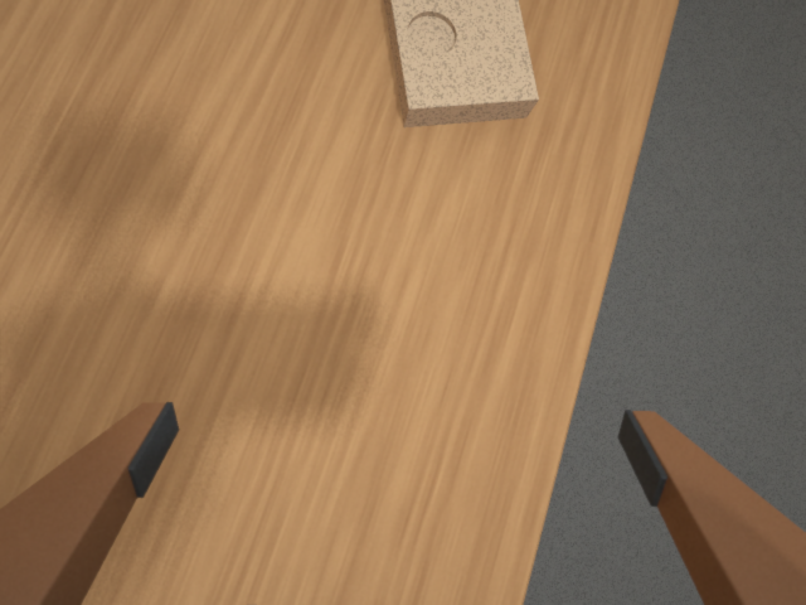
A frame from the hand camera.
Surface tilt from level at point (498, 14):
0°
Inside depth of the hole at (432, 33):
0.2 in
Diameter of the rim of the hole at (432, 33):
1.3 in
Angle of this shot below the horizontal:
77°
